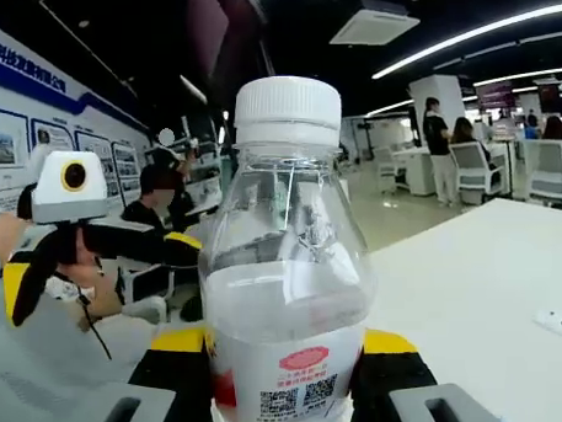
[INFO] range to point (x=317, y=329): 0.06 m
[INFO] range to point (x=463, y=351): 0.25 m
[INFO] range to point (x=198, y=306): 0.53 m
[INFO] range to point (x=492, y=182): 2.08 m
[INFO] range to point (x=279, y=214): 0.06 m
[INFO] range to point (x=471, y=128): 2.08 m
